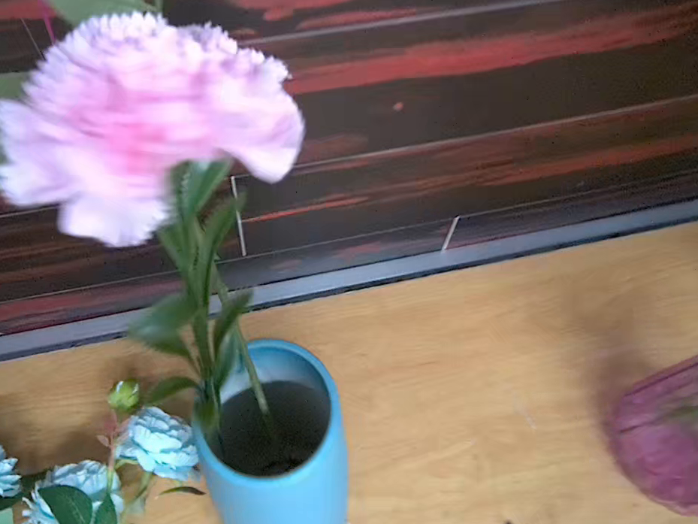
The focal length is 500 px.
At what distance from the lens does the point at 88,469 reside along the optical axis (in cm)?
36.1

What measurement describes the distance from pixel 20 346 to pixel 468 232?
46.5cm

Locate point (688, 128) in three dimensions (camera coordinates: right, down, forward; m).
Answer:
(0.315, -0.117, 0.522)

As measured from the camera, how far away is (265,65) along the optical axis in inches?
5.46

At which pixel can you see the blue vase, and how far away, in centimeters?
(277,500), 24.5 centimeters

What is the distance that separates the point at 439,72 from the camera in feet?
1.219

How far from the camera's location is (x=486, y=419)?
46.8 centimetres

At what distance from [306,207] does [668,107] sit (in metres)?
0.328

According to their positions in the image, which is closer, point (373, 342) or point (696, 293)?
point (373, 342)

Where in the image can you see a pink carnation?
[143, 119]

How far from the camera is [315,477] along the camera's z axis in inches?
9.65

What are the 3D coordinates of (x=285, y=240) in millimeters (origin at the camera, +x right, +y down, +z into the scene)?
(-62, -18, 469)

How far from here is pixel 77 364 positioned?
0.451 m

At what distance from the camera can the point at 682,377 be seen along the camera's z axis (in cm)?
40.4

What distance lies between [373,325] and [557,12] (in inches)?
11.20

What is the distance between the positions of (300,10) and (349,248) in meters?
0.246

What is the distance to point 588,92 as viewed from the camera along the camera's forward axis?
1.436 ft

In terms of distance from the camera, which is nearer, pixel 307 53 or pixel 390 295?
pixel 307 53

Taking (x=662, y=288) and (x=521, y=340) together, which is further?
(x=662, y=288)
